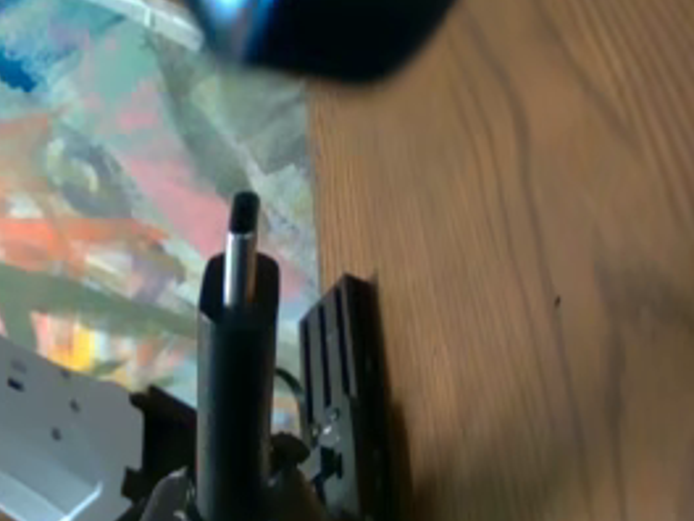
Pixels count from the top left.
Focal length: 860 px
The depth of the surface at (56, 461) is 345 millimeters.
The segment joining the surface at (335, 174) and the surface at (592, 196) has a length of 308 millimeters.
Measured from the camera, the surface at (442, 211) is 554 millimeters away.
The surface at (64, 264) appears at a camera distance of 1069 millimeters.
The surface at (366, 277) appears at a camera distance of 606 millimeters.
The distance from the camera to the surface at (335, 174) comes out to 717 millimeters.
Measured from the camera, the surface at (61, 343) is 1171 millimeters away.
